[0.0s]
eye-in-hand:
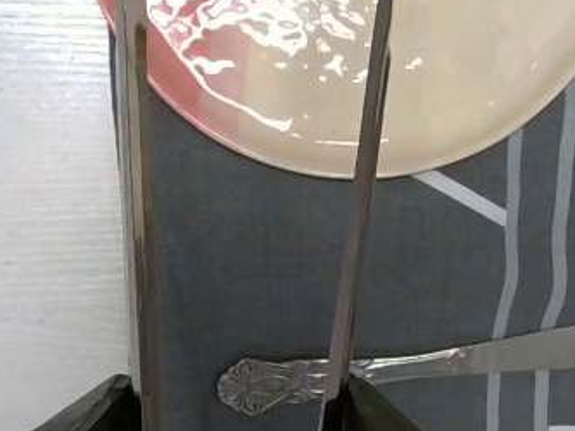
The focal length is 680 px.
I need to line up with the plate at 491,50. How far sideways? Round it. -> It's 0.09 metres to the right.
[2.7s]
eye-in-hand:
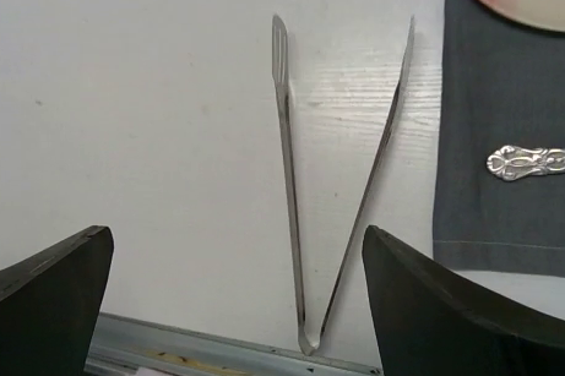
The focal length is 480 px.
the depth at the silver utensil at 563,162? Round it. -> The camera is 0.34 metres from the silver utensil at 563,162.
